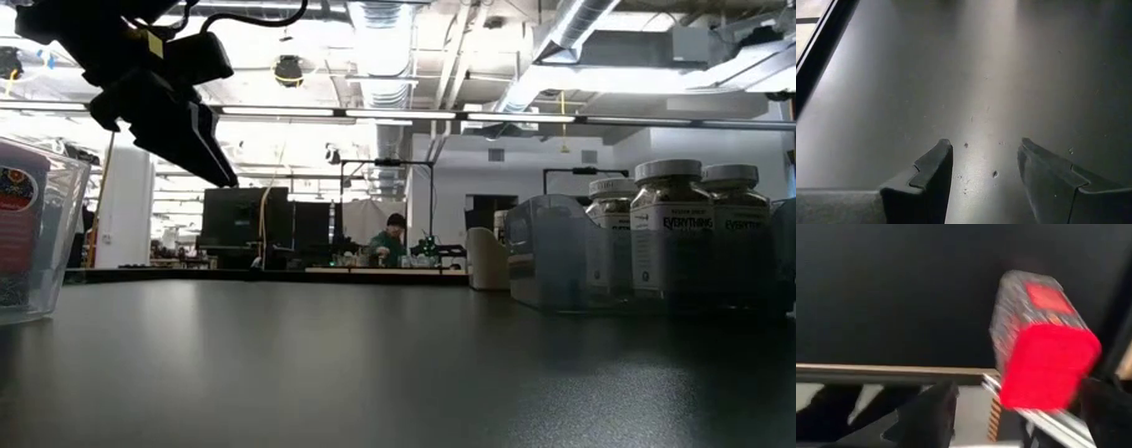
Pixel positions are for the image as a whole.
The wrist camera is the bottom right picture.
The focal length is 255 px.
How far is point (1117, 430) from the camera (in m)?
0.08
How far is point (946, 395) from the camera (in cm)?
9.3
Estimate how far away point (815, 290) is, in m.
0.19
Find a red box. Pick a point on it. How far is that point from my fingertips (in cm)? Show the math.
Where the fingertips would meet: pixel (1022, 388), depth ≈ 10.9 cm
Red box: pixel (1044, 352), depth ≈ 13.6 cm
Ahead = object depth − fingertip depth = 13.6 − 10.9 = 2.7 cm
Right of the fingertips ≈ 1.5 cm
Down from the fingertips ≈ -1.4 cm
Total distance = √(ahead² + right² + down²) = √(2.7² + 1.5² + (-1.4)²) = 3.4 cm
